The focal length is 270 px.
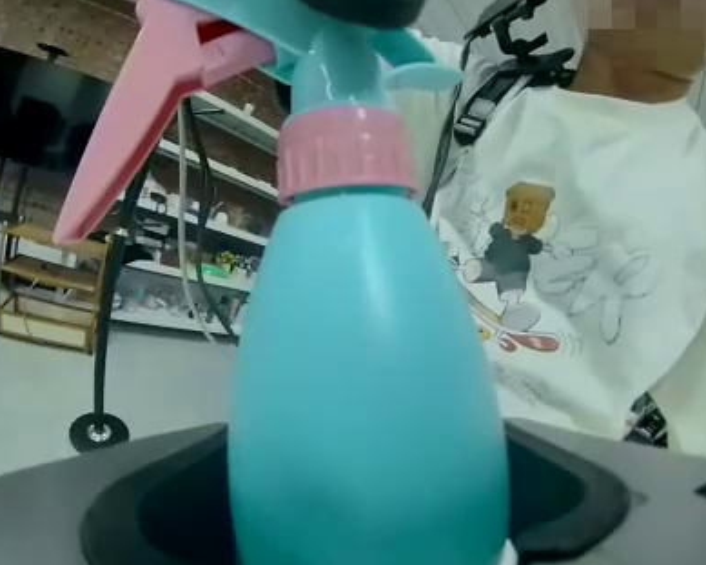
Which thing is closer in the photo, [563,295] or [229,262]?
[563,295]

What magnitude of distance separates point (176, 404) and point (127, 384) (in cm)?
35.5

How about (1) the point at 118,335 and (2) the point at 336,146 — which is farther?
(1) the point at 118,335

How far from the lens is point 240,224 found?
237.9 centimetres

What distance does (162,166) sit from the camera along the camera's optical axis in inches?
80.60

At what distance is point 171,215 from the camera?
1849mm

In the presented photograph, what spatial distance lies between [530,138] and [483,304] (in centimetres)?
17.0

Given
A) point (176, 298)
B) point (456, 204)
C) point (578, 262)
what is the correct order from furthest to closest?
point (176, 298)
point (456, 204)
point (578, 262)

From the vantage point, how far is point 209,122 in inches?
88.83

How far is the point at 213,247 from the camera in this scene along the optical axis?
8.400 feet

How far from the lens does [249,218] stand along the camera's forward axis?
2.492 m

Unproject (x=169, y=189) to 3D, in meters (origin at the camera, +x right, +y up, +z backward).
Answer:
(-1.634, 0.830, -2.143)

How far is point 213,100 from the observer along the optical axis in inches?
68.63

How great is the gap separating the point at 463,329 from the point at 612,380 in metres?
0.173

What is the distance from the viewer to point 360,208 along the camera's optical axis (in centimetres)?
7.0

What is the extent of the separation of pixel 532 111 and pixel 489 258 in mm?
164

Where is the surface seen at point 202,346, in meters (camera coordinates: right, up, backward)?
(-1.374, -0.571, -2.296)

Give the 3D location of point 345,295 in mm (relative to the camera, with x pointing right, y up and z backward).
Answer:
(-2, -3, -62)

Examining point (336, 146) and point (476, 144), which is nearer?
point (336, 146)

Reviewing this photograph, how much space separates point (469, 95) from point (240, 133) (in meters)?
2.788

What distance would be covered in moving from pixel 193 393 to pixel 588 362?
212.0cm

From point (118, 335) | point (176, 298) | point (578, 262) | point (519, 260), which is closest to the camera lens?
point (578, 262)

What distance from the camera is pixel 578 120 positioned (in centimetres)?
17.6
